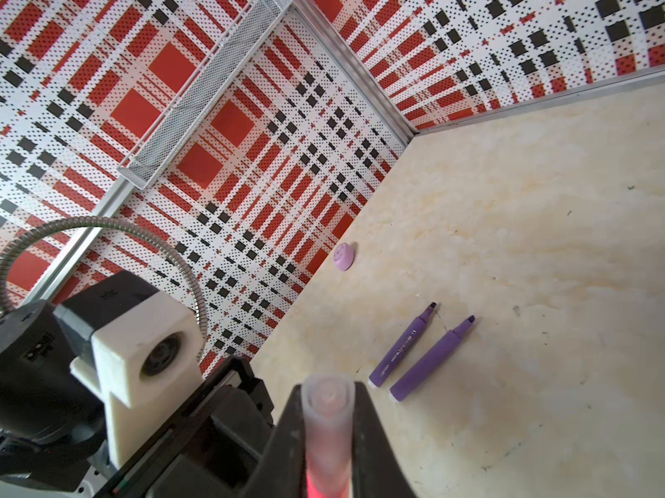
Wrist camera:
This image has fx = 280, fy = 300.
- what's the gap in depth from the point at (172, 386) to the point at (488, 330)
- 142 mm.
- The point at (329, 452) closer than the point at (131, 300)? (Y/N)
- Y
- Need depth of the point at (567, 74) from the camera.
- I'd estimate 413 mm.
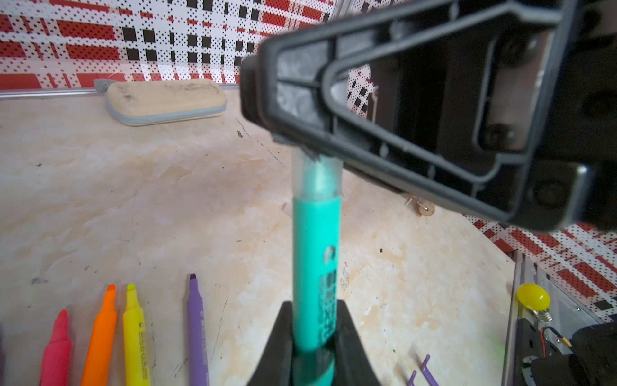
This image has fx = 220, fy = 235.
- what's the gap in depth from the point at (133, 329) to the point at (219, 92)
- 221 mm.
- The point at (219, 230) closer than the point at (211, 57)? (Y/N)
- Y
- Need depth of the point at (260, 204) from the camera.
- I'd estimate 343 mm.
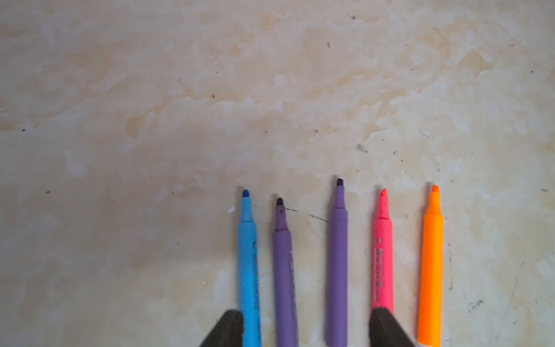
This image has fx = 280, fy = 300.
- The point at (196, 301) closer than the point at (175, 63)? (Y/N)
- Y
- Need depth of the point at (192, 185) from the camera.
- I'd estimate 243 mm.
